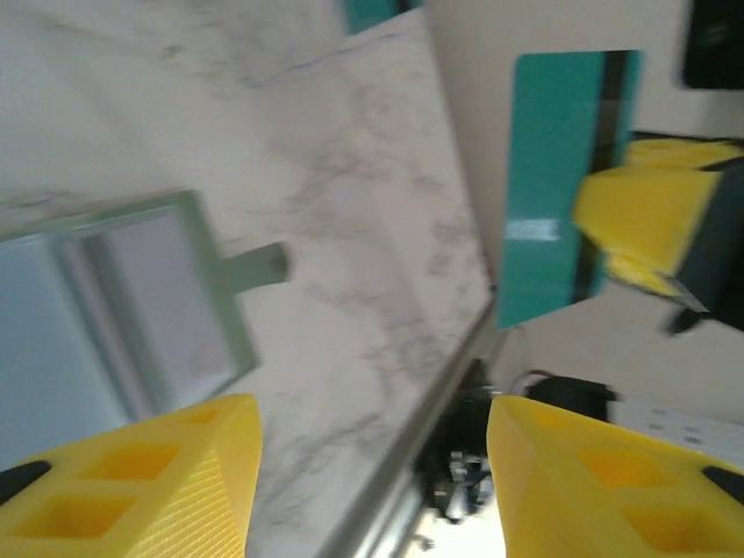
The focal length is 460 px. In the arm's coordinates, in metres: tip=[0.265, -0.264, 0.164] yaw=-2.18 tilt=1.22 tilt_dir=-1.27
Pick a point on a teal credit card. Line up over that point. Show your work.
Teal credit card: pixel (572, 105)
Spot straight below the gripper: (57, 416)
Error right in the image ≈ 0.042 m
Error up in the image ≈ 0.090 m
Image right, in the arm's axes = (cos(yaw), sin(yaw)) = (cos(-2.18), sin(-2.18)) = (-0.572, -0.820)
Image up, in the arm's axes = (-sin(yaw), cos(yaw)) = (0.820, -0.572)
Move = error right × image right + error up × image up = 0.042 × (-0.572, -0.820) + 0.090 × (0.820, -0.572) = (0.050, -0.086) m
Goal = tip + move = (0.265, -0.264) + (0.050, -0.086) = (0.315, -0.350) m
Distance to move = √(0.050² + (-0.086)²) = 0.099 m
Already lined up (within 0.02 m)? 0.099 ≥ 0.02, so no
